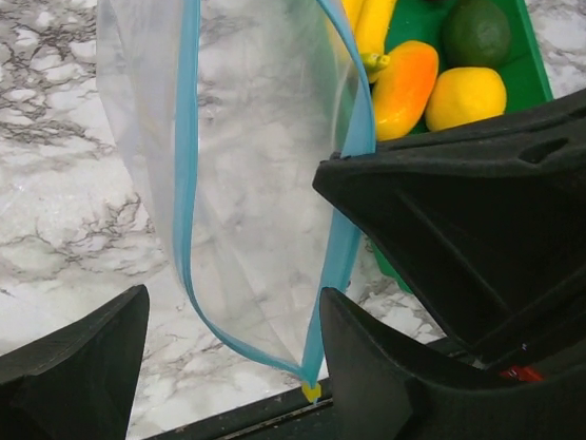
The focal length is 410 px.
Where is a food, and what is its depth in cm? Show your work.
Pixel: (404, 84)
Opposite edges: (377, 81), (427, 102)
Apparent size = sqrt((427 - 377)^2 + (102 - 81)^2) = 54 px
True size: about 5.5 cm
Depth = focal length * true size / apparent size = 410 * 5.5 / 54 = 41.8 cm
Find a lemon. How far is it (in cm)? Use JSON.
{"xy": [470, 94], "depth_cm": 40.1}
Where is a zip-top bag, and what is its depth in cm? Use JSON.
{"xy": [229, 81], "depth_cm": 41.4}
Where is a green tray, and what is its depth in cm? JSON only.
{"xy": [418, 16], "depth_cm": 46.8}
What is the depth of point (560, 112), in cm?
10.0
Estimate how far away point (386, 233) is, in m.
0.145
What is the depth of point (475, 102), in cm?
40.1
